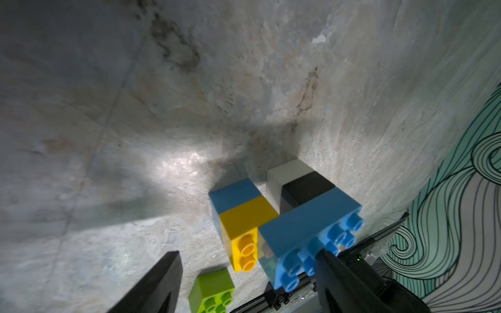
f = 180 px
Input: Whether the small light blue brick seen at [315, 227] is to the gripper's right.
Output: yes
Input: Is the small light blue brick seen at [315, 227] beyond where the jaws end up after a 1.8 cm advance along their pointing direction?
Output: no
